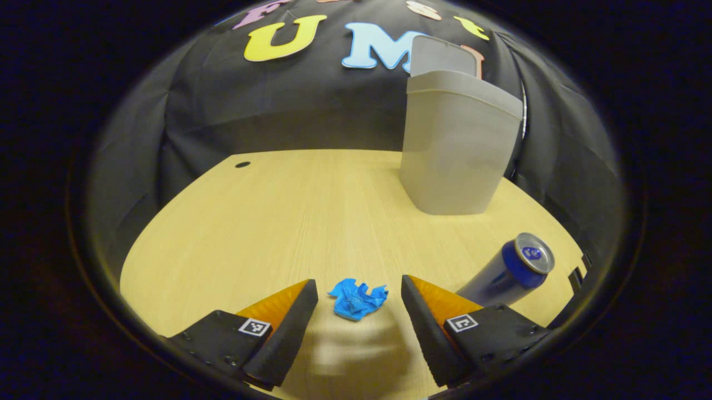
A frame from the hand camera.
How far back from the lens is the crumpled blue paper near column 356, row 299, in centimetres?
16.3 centimetres

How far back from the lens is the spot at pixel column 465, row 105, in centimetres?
19.4 centimetres

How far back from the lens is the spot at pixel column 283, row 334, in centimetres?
6.3 centimetres

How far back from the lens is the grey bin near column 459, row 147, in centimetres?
24.1 centimetres

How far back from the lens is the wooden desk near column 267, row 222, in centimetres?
28.6 centimetres

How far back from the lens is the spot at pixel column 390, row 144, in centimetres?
67.8 centimetres

